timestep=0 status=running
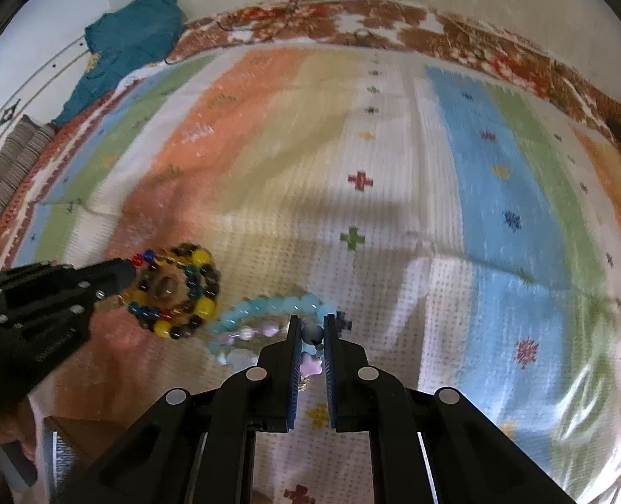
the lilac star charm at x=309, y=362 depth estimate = 12.4 centimeters
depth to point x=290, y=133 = 23.6 centimeters
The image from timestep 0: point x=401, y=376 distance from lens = 12.8 centimeters
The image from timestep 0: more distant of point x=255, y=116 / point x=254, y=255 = point x=255, y=116
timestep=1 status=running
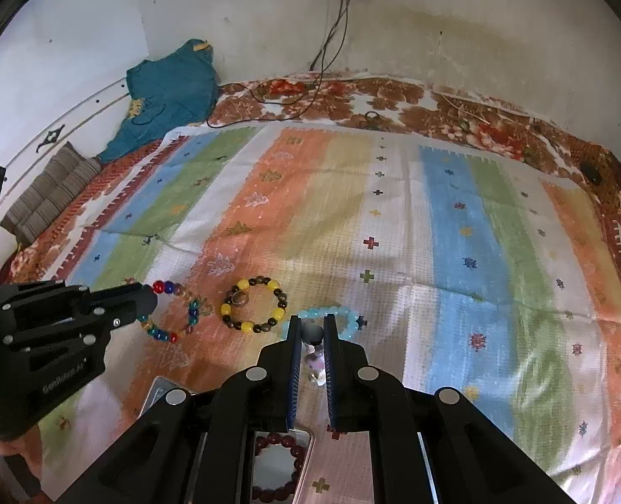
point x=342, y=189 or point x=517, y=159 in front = point x=342, y=189
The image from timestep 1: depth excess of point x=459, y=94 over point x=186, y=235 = 24.7 centimeters
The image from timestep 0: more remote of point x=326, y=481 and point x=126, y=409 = point x=126, y=409
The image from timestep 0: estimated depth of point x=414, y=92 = 27.1 centimeters
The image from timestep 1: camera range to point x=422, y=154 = 48.7 centimeters
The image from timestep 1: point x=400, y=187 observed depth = 40.8 centimeters
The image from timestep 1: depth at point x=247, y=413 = 6.0 centimeters
